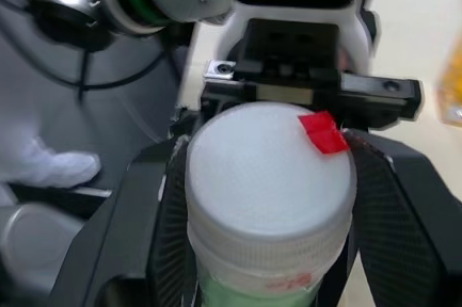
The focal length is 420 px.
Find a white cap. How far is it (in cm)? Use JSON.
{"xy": [272, 199], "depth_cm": 8.5}
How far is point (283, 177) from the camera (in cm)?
8.8
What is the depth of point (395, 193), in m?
0.07
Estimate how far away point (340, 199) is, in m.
0.09
